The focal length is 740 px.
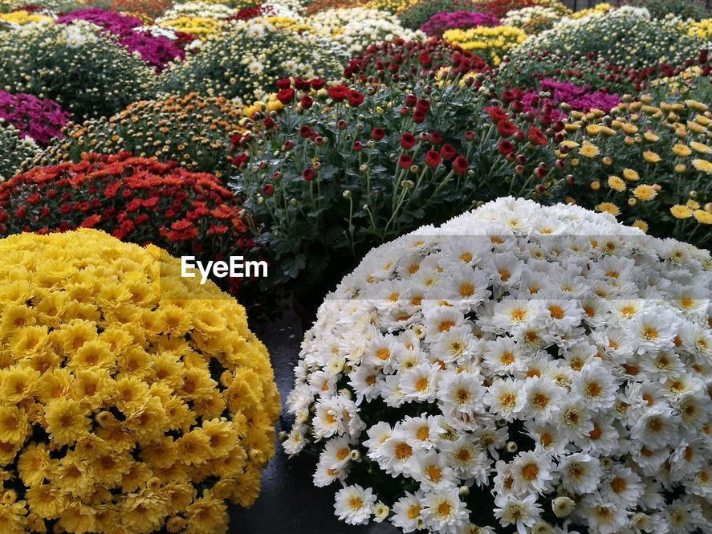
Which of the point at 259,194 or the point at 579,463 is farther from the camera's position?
the point at 259,194

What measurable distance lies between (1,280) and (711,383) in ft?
6.38

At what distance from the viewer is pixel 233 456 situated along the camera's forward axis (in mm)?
1992

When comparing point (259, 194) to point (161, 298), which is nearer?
point (161, 298)

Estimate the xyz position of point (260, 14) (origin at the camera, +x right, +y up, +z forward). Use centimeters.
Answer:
(-143, 377, 1094)

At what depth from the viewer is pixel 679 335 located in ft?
6.49

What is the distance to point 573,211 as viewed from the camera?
2.60 meters

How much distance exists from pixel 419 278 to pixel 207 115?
2691 mm

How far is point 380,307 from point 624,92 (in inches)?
192

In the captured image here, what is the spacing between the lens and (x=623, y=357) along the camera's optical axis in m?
1.90

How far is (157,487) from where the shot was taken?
185cm

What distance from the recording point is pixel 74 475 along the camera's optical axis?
1.78m

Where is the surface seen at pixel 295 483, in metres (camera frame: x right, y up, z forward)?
(-0.22, -0.78, 2.64)

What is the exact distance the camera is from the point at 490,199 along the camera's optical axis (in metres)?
3.19

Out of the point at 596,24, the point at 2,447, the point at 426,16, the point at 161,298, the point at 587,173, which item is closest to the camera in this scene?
the point at 2,447

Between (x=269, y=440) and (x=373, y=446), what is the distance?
398 millimetres

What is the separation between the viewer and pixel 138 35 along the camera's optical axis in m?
8.75

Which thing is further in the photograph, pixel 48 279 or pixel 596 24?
pixel 596 24

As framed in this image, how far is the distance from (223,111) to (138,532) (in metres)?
3.41

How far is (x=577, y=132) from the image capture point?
377cm

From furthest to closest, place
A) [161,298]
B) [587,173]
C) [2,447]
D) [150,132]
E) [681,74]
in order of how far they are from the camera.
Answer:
1. [681,74]
2. [150,132]
3. [587,173]
4. [161,298]
5. [2,447]

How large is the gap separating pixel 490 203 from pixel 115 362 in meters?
1.41

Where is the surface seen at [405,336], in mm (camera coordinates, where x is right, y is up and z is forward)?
(136, -193, 2052)
